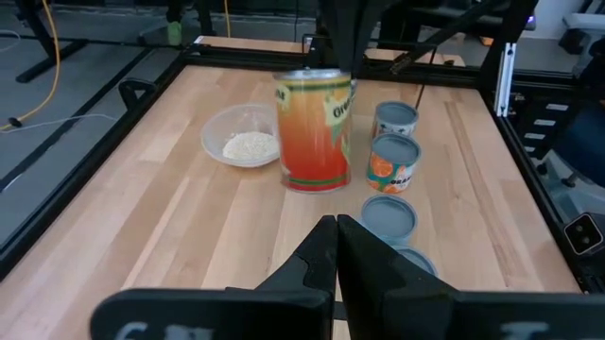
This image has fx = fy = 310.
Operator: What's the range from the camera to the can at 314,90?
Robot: Approx. 9.4 inches
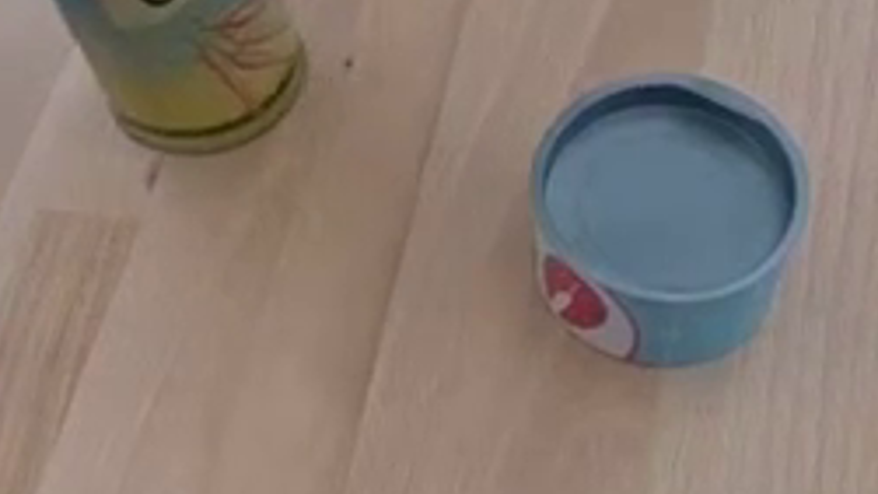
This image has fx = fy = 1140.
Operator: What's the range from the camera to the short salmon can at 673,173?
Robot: Approx. 10.9 inches
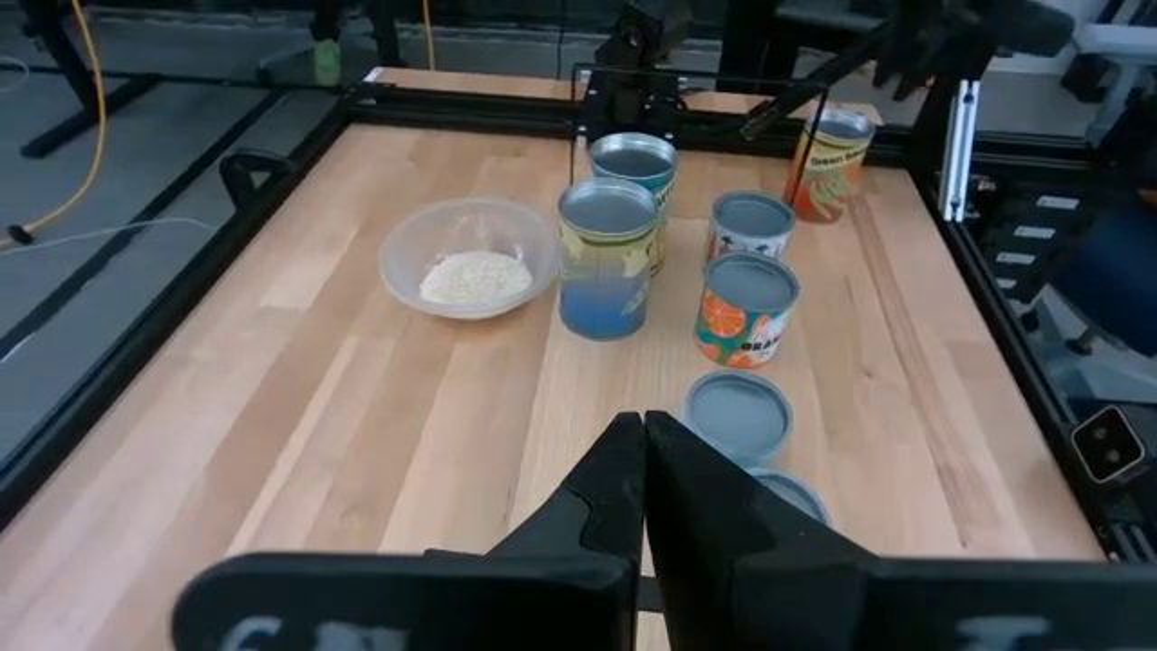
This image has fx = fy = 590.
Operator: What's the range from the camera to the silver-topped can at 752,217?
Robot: Approx. 18.3 inches
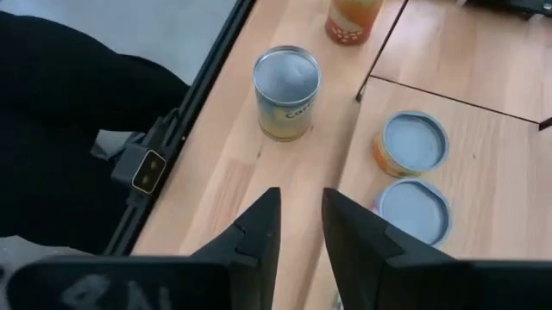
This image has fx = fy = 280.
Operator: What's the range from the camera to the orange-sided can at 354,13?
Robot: Approx. 13.8 inches
